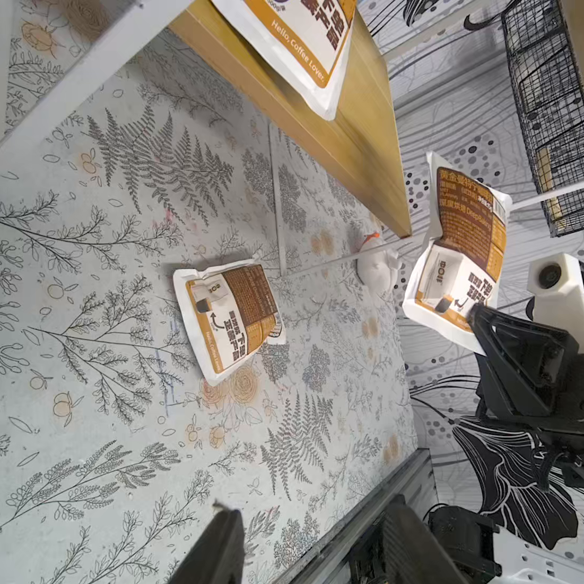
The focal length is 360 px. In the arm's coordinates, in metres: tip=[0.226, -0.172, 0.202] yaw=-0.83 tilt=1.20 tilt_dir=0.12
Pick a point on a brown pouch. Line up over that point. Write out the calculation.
Brown pouch: at (460, 259)
Spot straight below the gripper: (12, 501)
Offset right in the image ≈ 0.128 m
Offset up in the image ≈ 0.130 m
Image right, in the arm's axes = (cos(yaw), sin(yaw)) = (cos(-0.83), sin(-0.83)) = (0.675, -0.738)
Image up, in the arm's axes = (-sin(yaw), cos(yaw)) = (0.738, 0.675)
Move = offset right × image right + offset up × image up = 0.128 × (0.675, -0.738) + 0.130 × (0.738, 0.675) = (0.182, -0.007) m
Target = tip + move = (0.226, -0.172) + (0.182, -0.007) = (0.408, -0.179) m
Distance to move = √(0.182² + (-0.007)²) = 0.182 m
Already lined up (within 0.02 m)? 0.182 ≥ 0.02, so no
